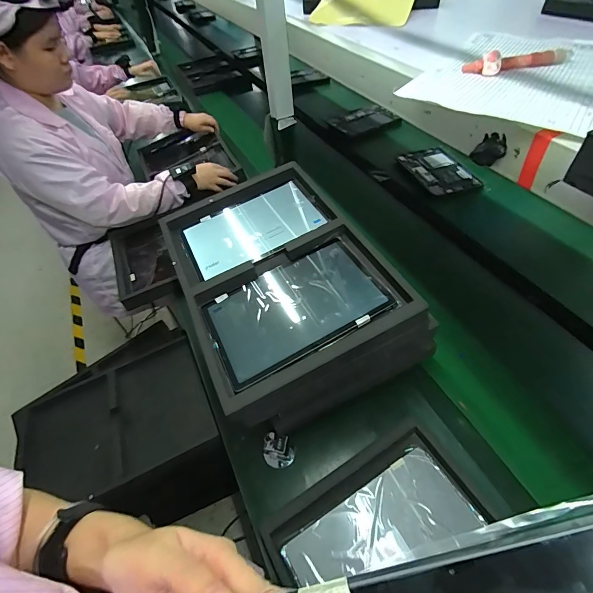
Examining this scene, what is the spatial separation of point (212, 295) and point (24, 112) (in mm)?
837

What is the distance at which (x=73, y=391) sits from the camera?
0.872m

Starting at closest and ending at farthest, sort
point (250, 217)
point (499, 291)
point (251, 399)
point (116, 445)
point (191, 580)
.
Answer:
point (191, 580) < point (251, 399) < point (250, 217) < point (116, 445) < point (499, 291)

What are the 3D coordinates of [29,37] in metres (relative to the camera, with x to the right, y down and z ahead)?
(-0.630, -0.611, 0.824)

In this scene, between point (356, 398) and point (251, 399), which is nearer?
point (251, 399)

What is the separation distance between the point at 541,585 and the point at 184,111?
1495 mm

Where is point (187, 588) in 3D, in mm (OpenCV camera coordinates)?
(-54, 145, 174)

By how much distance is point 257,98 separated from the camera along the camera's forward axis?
184.9 centimetres

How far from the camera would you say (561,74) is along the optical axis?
1.310ft

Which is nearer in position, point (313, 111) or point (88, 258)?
point (88, 258)

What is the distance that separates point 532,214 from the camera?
1.025 metres

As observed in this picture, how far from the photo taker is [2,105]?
92.5cm

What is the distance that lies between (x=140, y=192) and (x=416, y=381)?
2.827ft

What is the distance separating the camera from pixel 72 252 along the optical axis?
1146mm

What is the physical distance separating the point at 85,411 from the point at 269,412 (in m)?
0.599

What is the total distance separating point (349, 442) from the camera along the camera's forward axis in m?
0.620

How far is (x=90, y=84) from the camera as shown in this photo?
1.921 metres

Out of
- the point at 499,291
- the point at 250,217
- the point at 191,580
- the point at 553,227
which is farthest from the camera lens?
the point at 553,227

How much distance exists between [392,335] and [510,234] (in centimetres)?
86.4

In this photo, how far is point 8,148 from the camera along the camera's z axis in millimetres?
870

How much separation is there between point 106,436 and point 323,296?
614mm

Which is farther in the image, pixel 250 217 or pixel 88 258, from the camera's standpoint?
pixel 88 258

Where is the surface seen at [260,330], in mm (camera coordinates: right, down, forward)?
(-53, 50, 511)
